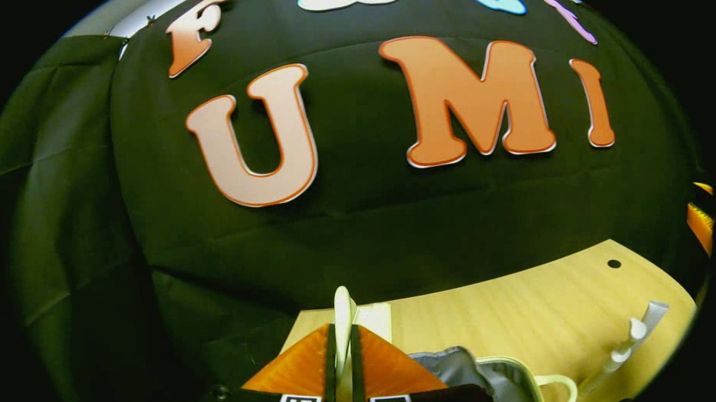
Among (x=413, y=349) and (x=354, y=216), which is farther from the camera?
(x=354, y=216)

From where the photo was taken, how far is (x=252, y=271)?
0.665 m

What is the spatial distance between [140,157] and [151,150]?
2.58 inches

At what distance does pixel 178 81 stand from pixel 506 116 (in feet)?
2.850

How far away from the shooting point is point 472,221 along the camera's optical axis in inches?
23.23

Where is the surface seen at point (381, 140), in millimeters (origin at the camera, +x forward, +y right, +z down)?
(535, 54, -155)

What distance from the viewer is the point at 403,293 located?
2.177 ft

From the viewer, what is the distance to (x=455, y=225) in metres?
0.595

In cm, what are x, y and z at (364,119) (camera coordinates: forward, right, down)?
(52.2, 1.7, -20.4)

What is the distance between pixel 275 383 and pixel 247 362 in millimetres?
855

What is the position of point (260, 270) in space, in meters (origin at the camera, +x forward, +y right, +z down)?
(0.661, -0.287, 0.228)

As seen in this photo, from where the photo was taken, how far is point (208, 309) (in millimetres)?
628

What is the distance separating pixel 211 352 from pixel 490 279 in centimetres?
95.6

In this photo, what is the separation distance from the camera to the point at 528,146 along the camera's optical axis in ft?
1.638

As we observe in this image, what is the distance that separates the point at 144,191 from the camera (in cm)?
58.2

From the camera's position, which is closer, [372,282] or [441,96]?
[441,96]

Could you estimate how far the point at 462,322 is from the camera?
488 mm

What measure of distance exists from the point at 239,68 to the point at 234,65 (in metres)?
0.021

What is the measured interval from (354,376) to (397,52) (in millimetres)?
614

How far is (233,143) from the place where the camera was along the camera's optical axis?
0.539 meters
